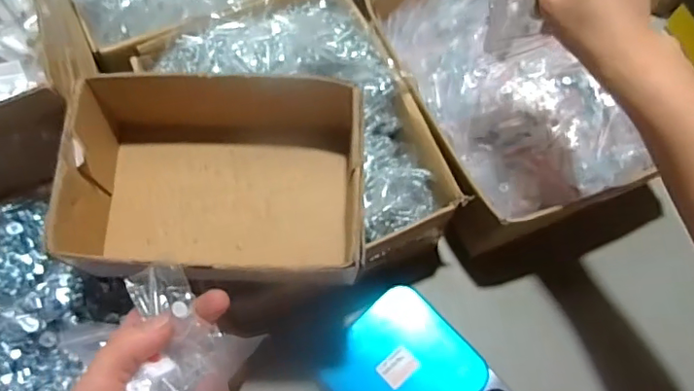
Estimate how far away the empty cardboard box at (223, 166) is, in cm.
50.6
